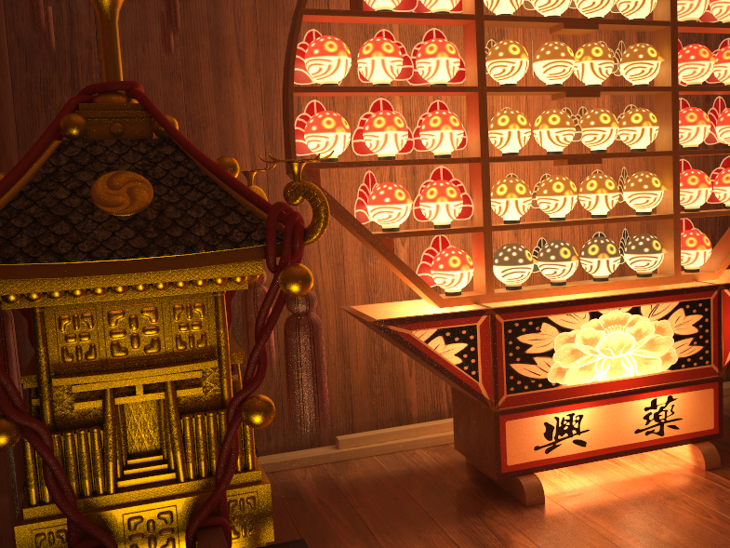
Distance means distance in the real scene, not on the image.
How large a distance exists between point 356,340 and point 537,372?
85 cm

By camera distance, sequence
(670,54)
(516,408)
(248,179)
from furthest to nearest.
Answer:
(670,54) > (516,408) > (248,179)

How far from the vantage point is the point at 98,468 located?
1327 millimetres

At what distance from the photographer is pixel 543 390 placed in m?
2.57

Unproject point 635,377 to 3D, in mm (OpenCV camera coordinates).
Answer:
(898, 344, 2664)

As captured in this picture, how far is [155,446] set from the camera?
4.60ft

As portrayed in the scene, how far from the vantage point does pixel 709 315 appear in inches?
107

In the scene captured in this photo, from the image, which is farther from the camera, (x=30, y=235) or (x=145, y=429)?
(x=145, y=429)

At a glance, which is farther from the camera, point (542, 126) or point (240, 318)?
point (240, 318)

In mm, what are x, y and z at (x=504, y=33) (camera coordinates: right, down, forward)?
(555, -956, 3234)

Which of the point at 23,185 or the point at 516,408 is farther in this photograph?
the point at 516,408

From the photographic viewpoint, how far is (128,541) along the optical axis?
133cm

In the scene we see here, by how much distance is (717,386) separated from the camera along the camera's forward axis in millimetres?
2761

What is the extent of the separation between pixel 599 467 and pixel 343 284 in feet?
3.77

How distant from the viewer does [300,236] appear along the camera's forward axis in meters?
1.27

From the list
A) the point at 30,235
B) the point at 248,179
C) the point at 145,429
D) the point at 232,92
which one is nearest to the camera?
the point at 30,235

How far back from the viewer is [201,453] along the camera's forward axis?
1369 millimetres

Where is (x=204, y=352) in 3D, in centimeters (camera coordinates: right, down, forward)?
(-26, 13, 139)

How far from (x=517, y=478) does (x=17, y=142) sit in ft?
6.39

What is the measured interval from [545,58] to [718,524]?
152cm

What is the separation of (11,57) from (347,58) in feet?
3.74

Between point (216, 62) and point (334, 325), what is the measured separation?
1040mm

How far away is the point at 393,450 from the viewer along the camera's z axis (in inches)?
123
